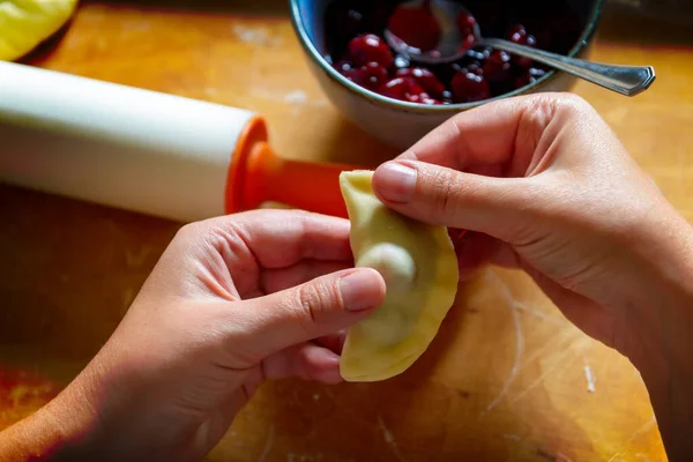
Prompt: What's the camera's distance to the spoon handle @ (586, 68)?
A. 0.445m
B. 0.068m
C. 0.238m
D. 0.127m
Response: A. 0.445m

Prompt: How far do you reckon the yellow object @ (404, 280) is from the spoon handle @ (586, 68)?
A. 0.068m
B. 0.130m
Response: B. 0.130m

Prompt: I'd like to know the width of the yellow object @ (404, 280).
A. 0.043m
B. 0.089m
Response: A. 0.043m

